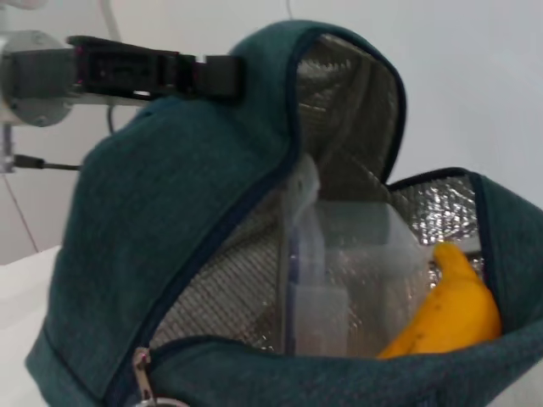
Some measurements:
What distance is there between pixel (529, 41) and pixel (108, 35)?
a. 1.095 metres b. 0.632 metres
a.

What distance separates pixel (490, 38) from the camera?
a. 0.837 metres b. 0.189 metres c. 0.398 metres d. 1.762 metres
c.

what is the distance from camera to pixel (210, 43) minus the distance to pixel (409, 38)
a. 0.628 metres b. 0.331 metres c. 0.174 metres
b.

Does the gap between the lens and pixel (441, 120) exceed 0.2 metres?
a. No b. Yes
b.

